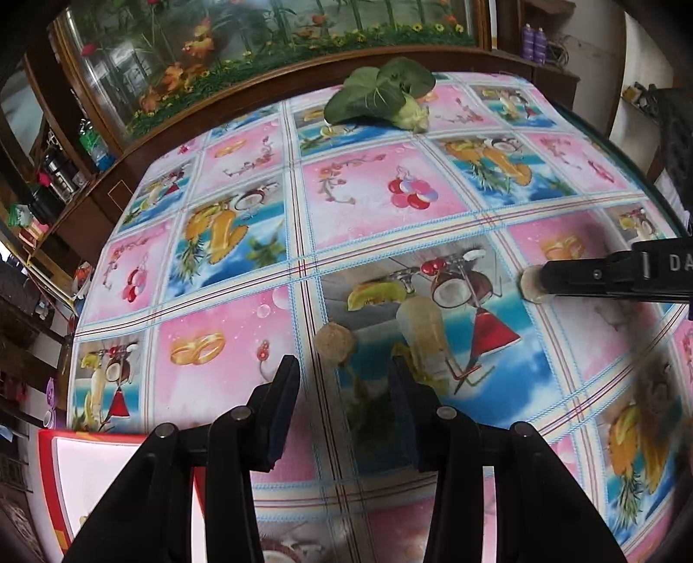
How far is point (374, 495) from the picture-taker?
0.353 feet

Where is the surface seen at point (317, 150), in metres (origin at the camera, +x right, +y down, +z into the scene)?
(-0.030, -0.162, 0.274)

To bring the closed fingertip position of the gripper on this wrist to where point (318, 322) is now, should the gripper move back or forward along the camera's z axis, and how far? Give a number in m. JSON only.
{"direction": "forward", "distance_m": 0.034}

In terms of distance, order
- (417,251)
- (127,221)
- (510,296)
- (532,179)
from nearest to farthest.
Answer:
(510,296)
(417,251)
(532,179)
(127,221)

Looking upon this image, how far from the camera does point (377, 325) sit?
15.6 cm

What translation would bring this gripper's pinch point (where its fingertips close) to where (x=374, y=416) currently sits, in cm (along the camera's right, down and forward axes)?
(1.7, 3.1, 0.0)

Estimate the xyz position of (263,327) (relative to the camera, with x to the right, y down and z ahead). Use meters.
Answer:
(-0.053, 0.023, 0.170)

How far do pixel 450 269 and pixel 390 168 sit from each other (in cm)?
12.6

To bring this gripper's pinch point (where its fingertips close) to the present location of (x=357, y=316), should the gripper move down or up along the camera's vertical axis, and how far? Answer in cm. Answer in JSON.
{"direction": "up", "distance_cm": 2.0}

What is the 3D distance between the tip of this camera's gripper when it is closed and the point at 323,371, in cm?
2.4

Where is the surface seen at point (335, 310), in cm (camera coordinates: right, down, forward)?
(-0.6, 1.1, 16.6)

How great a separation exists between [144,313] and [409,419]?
243 millimetres

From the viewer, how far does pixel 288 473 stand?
0.120 m

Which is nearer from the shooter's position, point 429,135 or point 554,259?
point 554,259

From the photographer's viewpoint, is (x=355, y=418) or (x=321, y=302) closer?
(x=355, y=418)

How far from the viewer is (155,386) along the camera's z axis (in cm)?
16.0

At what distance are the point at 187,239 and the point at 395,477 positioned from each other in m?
0.270

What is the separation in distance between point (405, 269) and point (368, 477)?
12.8 centimetres

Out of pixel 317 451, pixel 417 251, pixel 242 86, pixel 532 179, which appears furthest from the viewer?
pixel 242 86

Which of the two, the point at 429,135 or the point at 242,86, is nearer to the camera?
the point at 429,135

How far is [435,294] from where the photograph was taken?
0.159 m

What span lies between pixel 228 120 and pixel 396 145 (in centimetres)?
100.2

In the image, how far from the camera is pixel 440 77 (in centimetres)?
31.8

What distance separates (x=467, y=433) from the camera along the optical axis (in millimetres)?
66

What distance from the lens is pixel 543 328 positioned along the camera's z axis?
0.433ft

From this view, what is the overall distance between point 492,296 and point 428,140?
20.1 centimetres

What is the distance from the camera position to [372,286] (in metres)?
0.170
